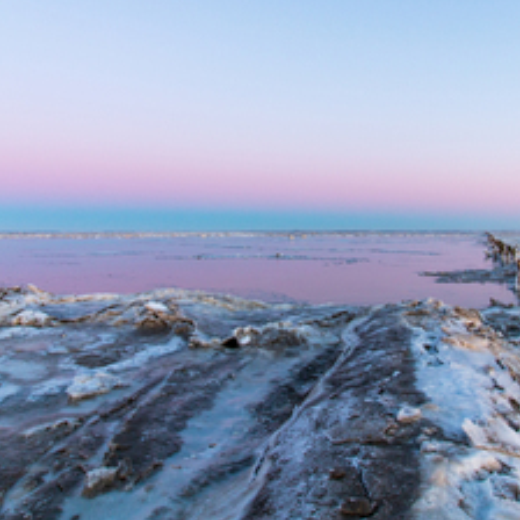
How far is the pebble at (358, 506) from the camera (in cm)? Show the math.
Edges: (340, 505), (376, 507)
Real size ≈ 25.0 cm
Size in the image = √((376 - 340)² + (507 - 505)²) = 36 px
Focal length ≈ 470 px
Distance = focal length · real size / size in the image = 470 · 25.0 / 36 = 326.4 cm
